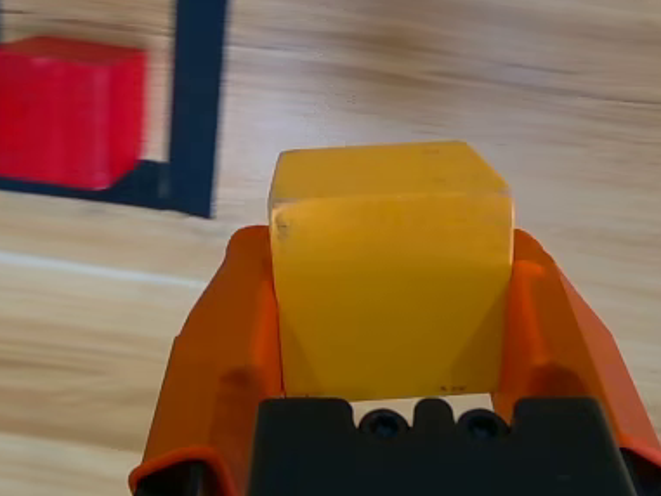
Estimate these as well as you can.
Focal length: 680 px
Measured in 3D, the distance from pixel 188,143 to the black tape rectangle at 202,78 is 2.5 centimeters.
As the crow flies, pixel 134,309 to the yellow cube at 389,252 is 19.5 centimeters.
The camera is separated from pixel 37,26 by 24.1 centimeters.
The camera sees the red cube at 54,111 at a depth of 21.1 centimeters.
